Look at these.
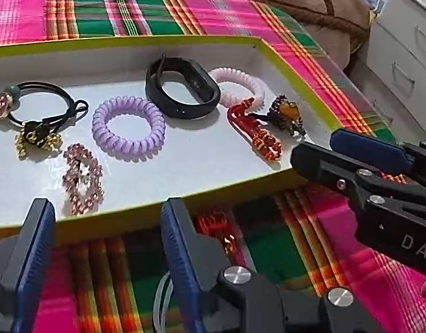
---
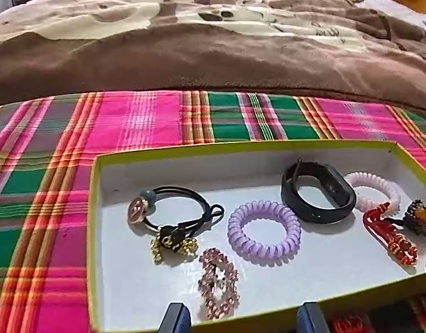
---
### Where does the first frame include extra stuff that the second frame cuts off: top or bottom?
Bottom

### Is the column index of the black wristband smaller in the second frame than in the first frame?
No

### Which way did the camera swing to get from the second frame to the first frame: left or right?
Right

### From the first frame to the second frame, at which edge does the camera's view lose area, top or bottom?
Bottom

